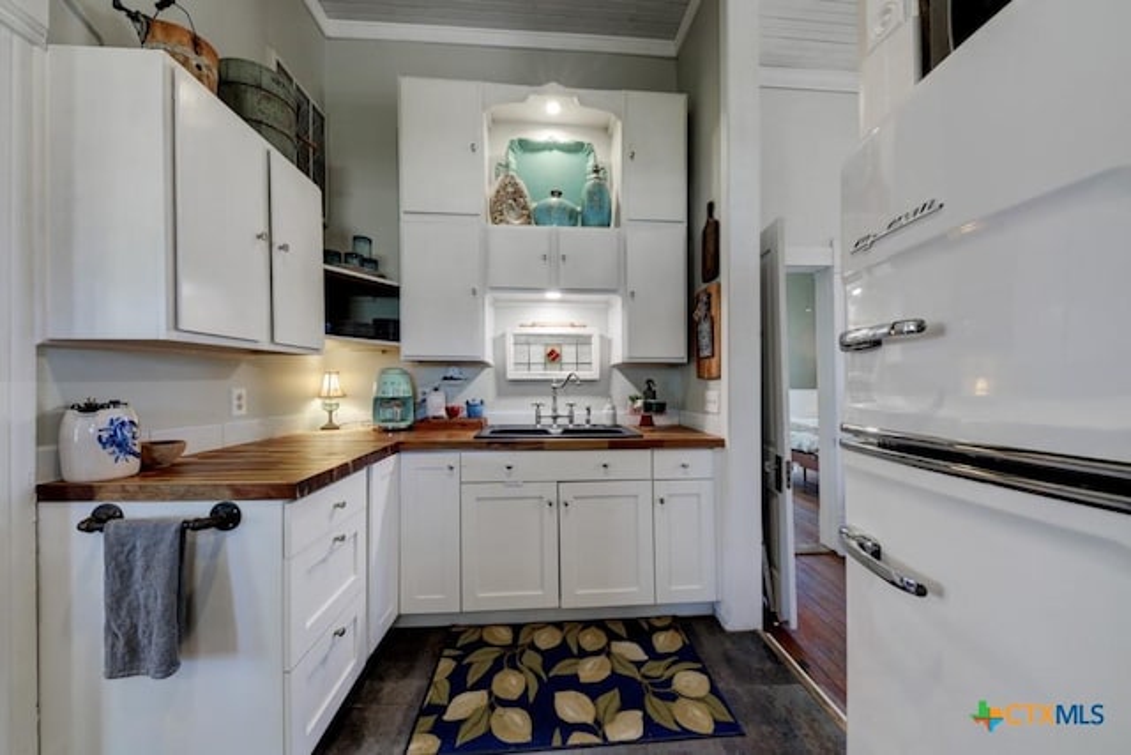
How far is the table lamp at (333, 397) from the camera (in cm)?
244.1
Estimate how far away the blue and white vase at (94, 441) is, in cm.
114.9
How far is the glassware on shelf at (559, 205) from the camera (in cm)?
240.2
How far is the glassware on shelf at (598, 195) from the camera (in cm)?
241.6
